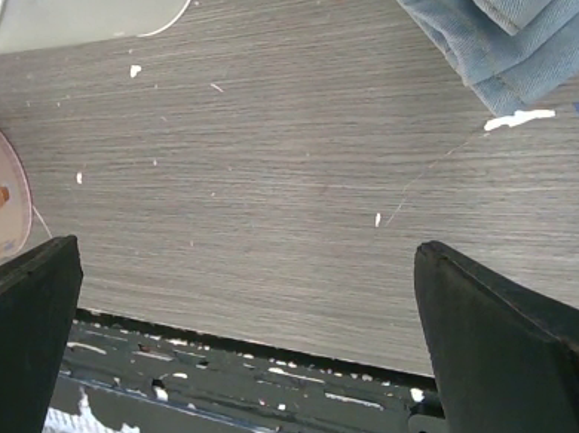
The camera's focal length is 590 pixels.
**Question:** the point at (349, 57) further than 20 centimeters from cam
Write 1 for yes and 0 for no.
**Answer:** 1

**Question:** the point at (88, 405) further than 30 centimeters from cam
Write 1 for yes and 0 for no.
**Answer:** 1

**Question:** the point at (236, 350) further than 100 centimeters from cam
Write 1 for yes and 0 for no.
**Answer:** 0

